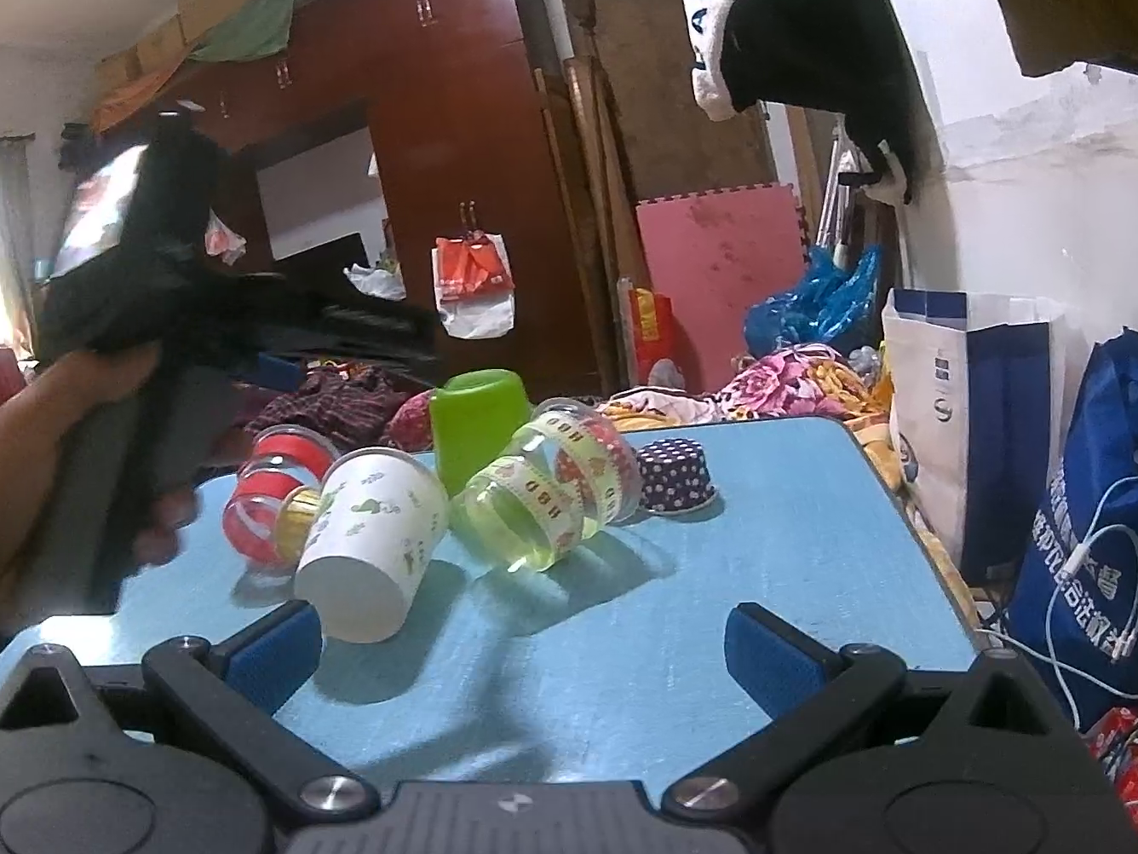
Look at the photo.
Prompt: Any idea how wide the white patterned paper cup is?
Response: About 5.6 cm

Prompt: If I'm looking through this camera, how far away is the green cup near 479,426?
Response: About 35.8 cm

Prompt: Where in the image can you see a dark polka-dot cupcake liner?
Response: 673,476

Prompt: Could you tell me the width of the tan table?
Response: Not in view

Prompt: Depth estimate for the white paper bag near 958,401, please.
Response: About 59.5 cm

